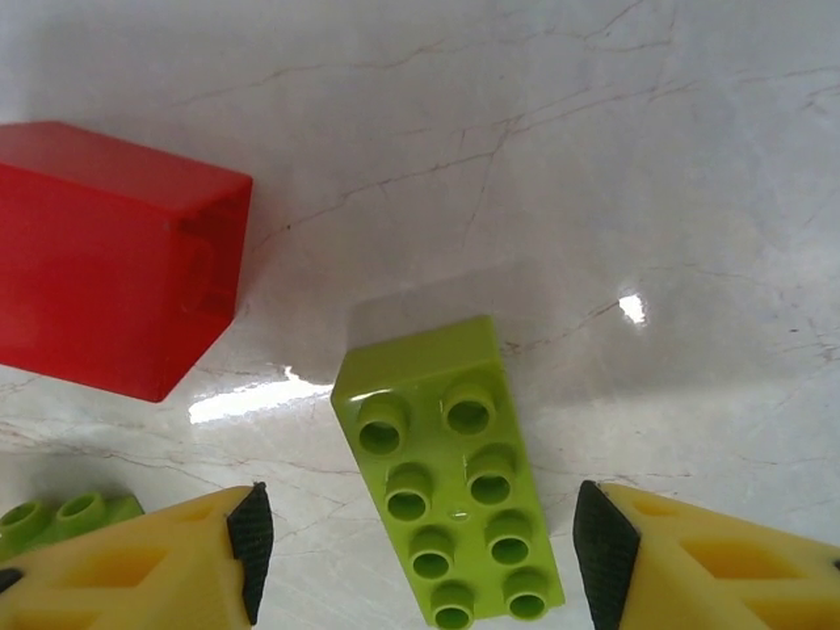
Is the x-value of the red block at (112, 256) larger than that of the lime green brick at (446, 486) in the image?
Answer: no
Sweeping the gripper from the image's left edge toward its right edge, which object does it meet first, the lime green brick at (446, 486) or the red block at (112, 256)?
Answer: the red block
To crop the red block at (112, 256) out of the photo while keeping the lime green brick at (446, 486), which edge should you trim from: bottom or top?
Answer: top
